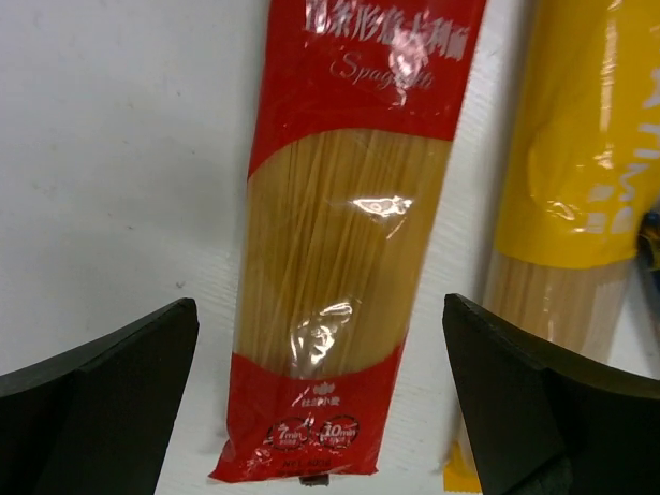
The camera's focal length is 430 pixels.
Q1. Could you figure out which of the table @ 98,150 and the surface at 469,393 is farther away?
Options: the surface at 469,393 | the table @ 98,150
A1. the table @ 98,150

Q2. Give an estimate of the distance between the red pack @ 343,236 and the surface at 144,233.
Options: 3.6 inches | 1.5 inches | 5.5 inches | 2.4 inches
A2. 3.6 inches

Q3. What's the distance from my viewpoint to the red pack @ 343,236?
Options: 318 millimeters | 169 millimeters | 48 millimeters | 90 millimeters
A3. 169 millimeters

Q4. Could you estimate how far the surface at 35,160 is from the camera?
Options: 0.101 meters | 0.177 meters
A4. 0.177 meters

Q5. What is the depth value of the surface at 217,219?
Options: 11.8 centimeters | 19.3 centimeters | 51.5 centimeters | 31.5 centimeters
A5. 19.3 centimeters

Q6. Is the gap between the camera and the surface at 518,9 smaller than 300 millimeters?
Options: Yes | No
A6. Yes

